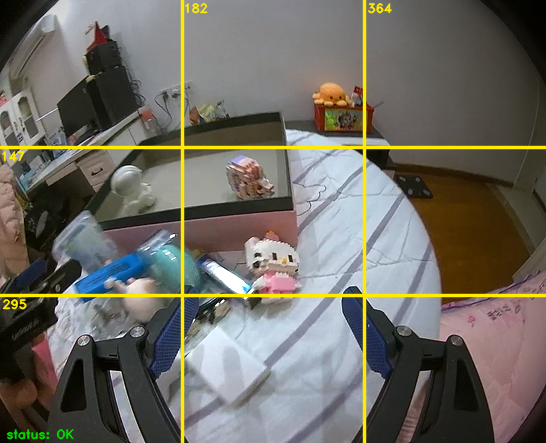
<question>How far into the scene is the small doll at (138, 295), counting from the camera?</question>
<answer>15 centimeters</answer>
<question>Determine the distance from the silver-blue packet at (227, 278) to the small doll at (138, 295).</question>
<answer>8 centimeters</answer>
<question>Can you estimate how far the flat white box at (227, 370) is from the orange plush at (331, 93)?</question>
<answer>117 centimeters</answer>
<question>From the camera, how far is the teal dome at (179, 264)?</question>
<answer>16 centimeters</answer>
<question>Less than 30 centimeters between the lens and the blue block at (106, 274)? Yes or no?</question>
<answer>yes</answer>
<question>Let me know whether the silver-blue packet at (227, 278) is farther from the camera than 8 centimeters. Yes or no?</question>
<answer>yes</answer>
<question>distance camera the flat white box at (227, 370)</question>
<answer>12 centimeters</answer>
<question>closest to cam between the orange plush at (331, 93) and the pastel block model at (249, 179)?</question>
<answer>the pastel block model</answer>
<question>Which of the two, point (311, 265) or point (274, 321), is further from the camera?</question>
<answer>point (311, 265)</answer>
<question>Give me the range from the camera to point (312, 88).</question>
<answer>102 centimeters</answer>
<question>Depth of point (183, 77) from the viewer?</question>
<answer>96 centimeters</answer>
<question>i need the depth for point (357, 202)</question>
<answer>22 centimeters</answer>
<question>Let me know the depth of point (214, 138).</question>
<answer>34 centimeters</answer>
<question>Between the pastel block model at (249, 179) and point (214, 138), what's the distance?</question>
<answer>19 centimeters</answer>
